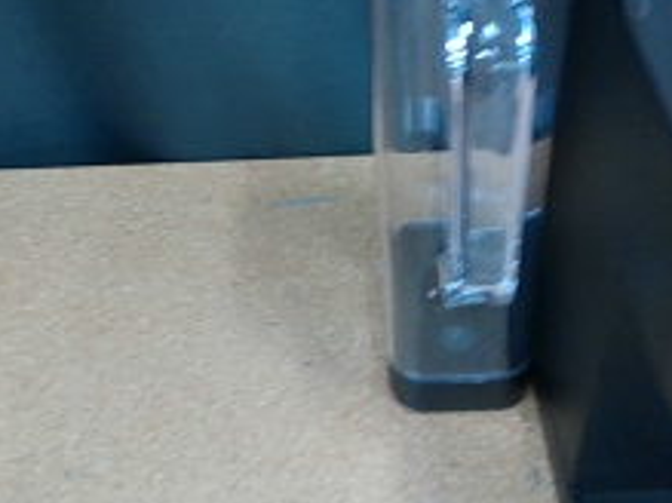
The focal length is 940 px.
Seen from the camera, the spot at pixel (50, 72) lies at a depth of 63.7 centimeters.
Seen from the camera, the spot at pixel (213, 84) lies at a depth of 63.0 centimeters.
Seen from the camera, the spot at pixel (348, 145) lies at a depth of 66.5 centimeters.
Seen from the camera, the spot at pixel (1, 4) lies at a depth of 60.0 centimeters.
